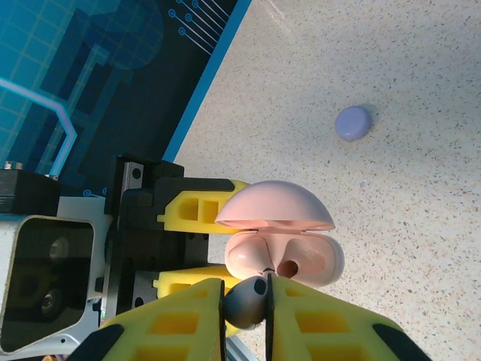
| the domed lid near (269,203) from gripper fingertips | 0.032 m |
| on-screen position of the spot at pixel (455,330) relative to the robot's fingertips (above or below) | below |
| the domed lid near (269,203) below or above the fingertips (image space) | above |
